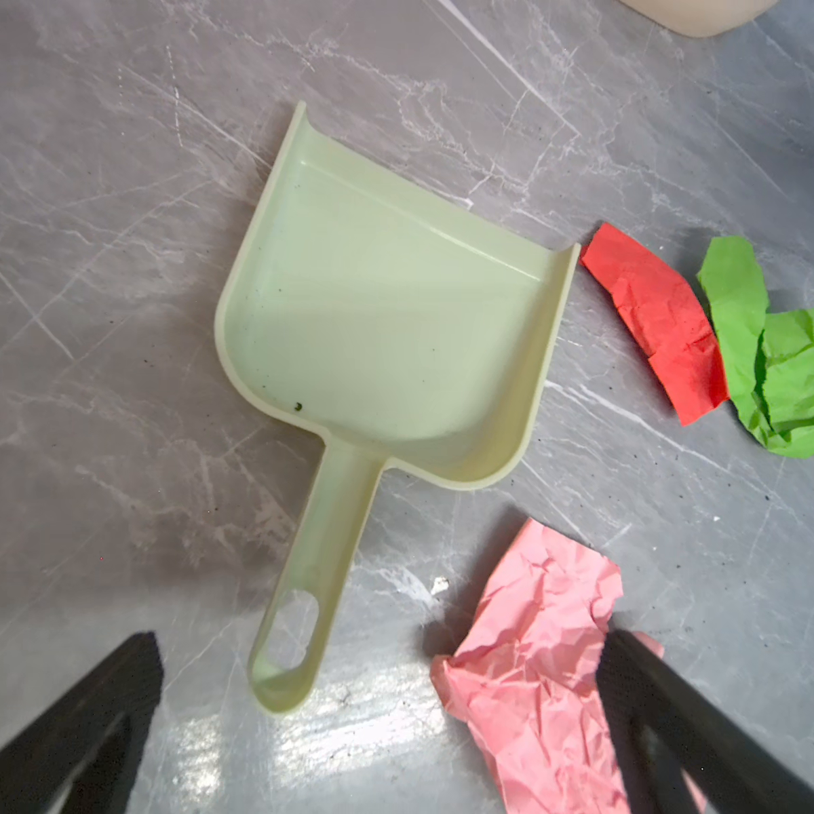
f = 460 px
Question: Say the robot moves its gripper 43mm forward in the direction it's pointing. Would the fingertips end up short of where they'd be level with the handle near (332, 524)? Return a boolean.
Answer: true

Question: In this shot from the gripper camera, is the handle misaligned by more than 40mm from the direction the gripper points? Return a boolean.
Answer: false

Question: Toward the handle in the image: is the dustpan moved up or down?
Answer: down

